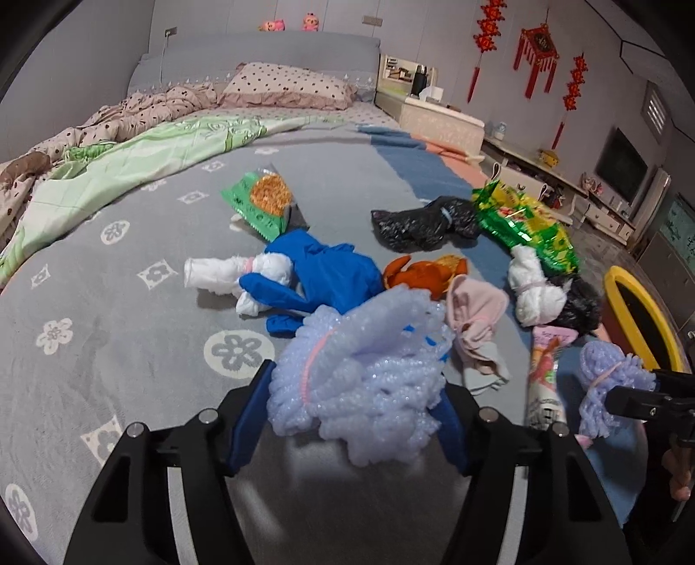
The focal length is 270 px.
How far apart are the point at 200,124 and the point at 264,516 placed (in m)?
0.785

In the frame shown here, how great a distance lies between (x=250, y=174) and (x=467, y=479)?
31.0 cm

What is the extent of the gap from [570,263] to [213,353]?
355 mm

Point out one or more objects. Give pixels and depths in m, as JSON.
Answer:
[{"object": "white wad", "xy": [226, 278], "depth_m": 0.174}, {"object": "printed wrapper", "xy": [542, 383], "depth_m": 0.138}, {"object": "pillow", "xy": [282, 85], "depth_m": 1.135}, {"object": "orange bag", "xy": [426, 273], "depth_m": 0.194}, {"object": "pink cloth", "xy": [473, 313], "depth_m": 0.167}, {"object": "blue glove", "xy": [321, 273], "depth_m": 0.190}]

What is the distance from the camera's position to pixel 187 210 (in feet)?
0.907

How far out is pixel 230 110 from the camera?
1.030 meters

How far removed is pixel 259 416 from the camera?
8.6 cm

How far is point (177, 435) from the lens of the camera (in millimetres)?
62

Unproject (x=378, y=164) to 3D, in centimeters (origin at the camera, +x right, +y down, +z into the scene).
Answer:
(5.6, -23.5, 43.3)

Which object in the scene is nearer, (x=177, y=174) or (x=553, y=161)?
(x=177, y=174)

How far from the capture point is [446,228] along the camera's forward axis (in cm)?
26.3

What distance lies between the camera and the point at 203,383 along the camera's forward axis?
0.137 metres

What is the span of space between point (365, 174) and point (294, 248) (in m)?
0.250

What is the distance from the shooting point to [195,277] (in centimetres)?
16.5

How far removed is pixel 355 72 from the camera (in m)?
1.363

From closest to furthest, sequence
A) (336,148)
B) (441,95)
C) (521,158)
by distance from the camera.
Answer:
(336,148) → (441,95) → (521,158)

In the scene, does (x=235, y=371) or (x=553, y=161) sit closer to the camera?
(x=235, y=371)

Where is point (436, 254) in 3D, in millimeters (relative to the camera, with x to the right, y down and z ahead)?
(92, -43, 264)
